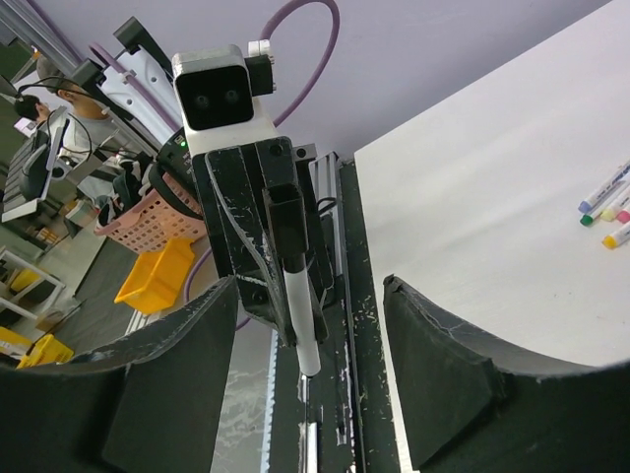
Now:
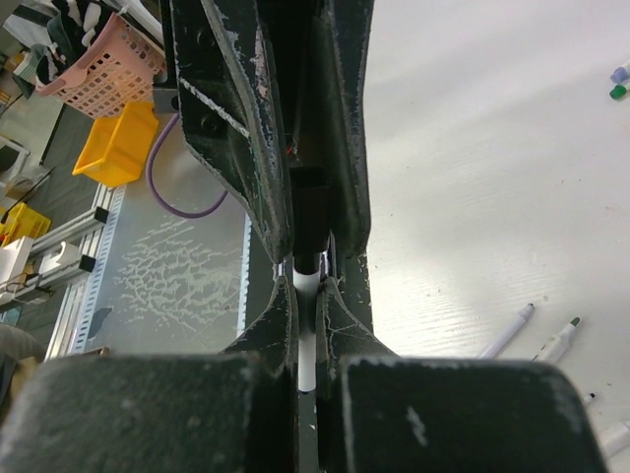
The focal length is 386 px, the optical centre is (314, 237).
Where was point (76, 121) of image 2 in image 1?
[112, 257]
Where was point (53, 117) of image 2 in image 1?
[92, 254]
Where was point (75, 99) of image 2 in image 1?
[125, 237]
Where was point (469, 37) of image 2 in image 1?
[459, 181]
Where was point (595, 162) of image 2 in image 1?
[579, 277]
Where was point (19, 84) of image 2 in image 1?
[67, 226]
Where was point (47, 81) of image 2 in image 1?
[105, 223]
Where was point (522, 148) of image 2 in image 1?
[515, 268]
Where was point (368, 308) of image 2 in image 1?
[391, 424]
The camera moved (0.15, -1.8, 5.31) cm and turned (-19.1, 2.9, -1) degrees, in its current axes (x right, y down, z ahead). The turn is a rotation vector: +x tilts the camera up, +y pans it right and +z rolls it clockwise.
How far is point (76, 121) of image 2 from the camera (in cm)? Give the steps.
In image 1: (112, 257)
Lens distortion: small
Without the rotation = (112, 257) rotated by (19.1, -2.9, 1) degrees = (78, 120)
Parallax in x = 78 - 76 = 2 px, too small to triangulate
Depth by eye ~ 390.1 cm
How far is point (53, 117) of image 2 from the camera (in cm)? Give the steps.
In image 1: (92, 254)
Lens distortion: small
Without the rotation = (92, 254) rotated by (19.1, -2.9, 1) degrees = (55, 116)
Parallax in x = 55 - 53 = 2 px, too small to triangulate
Depth by eye ~ 427.5 cm
